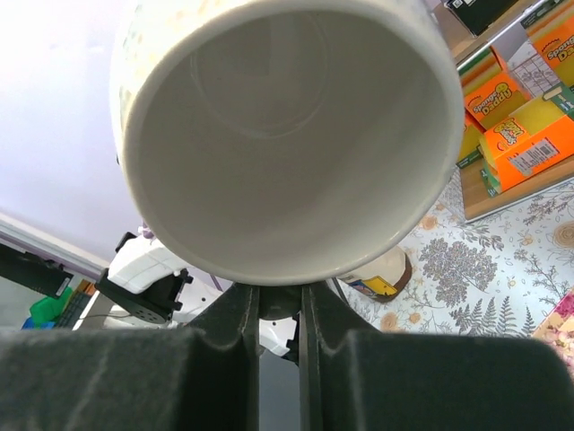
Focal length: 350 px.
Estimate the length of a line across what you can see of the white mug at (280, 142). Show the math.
Physical size ≈ 8.1 cm
Opposite edges: (116, 142), (459, 142)
Apparent size = 459 − 116 = 343 px
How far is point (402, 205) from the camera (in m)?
0.103
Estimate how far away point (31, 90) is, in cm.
65.8
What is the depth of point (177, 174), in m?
0.100
